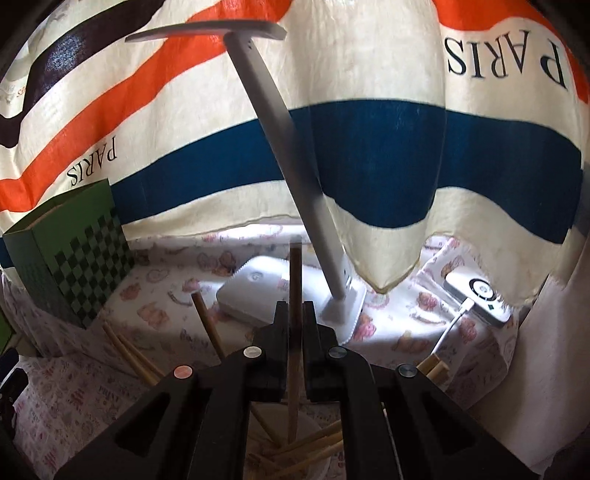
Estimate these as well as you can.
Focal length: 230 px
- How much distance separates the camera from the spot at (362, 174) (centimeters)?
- 10.7 cm
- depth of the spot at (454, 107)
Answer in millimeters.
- 113 mm
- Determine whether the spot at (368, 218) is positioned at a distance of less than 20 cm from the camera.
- yes
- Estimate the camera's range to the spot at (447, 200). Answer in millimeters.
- 156 mm
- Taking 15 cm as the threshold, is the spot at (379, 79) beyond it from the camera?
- no
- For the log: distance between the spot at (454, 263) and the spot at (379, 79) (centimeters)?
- 25.4 cm
